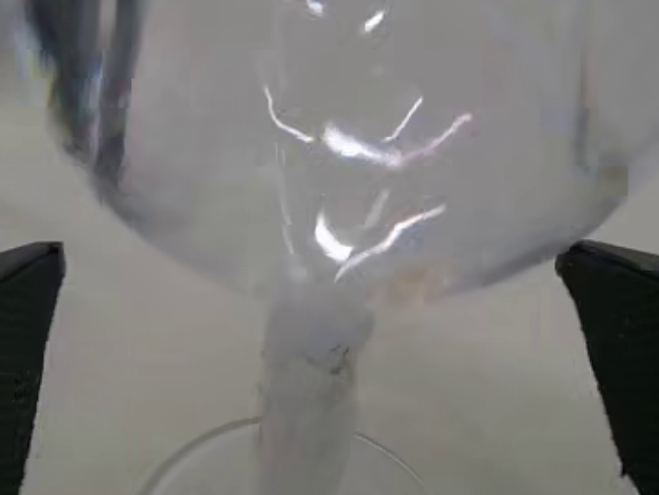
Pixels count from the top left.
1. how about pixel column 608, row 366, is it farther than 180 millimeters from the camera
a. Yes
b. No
b.
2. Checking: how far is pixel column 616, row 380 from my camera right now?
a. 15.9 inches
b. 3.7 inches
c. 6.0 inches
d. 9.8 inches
b.
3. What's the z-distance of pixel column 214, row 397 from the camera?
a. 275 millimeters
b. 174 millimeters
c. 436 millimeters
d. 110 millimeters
b.
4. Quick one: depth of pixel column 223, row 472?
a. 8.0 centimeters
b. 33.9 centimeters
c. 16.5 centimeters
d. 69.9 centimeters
c.
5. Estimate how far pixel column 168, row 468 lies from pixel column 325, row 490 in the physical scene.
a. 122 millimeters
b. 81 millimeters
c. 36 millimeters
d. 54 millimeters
c.
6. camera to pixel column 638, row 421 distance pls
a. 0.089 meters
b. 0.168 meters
a.
